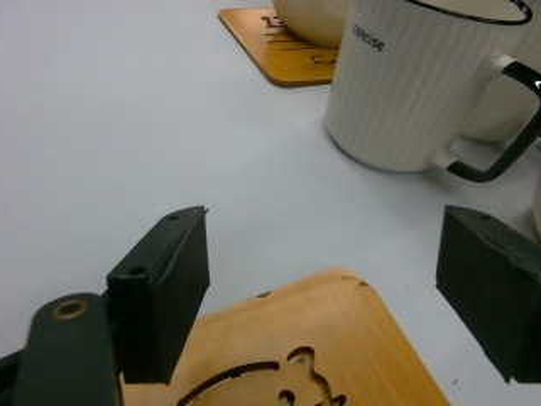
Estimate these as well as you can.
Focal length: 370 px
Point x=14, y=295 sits 6 inches from the camera.
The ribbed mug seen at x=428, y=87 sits 7 inches from the camera.
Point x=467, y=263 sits 3 inches from the camera.
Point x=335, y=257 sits 7 inches from the camera.
